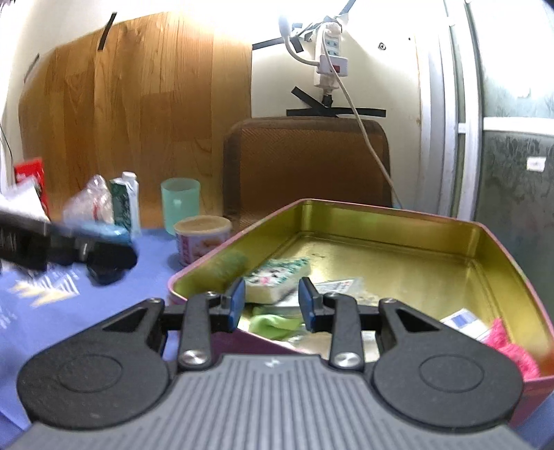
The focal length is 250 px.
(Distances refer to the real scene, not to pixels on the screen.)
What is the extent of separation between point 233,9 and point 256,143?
34.7cm

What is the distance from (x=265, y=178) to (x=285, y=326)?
0.37 m

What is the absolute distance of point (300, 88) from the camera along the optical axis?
1.673ft

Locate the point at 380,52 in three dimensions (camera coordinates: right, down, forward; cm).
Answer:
(26.7, -40.9, 47.9)

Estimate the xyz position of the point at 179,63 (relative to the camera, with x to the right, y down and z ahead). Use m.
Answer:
(-0.207, -0.366, 0.486)

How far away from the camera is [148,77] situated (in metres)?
0.49

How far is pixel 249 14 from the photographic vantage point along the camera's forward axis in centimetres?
45.3

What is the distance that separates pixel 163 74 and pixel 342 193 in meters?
0.49

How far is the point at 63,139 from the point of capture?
528 mm

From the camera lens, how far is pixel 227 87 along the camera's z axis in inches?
20.00

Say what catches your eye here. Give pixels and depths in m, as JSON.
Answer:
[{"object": "wood-grain panel", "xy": [138, 114], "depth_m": 0.523}, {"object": "white power strip", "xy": [329, 58], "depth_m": 0.427}, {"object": "cream wall", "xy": [398, 69], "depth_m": 0.489}]

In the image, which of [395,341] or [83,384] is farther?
[395,341]

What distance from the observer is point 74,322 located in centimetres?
20.4

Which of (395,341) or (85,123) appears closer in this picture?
(395,341)

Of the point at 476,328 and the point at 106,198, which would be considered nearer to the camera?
the point at 476,328

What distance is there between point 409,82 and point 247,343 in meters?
0.65

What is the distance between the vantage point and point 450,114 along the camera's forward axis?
0.45 meters

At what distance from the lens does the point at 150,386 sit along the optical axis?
43 millimetres
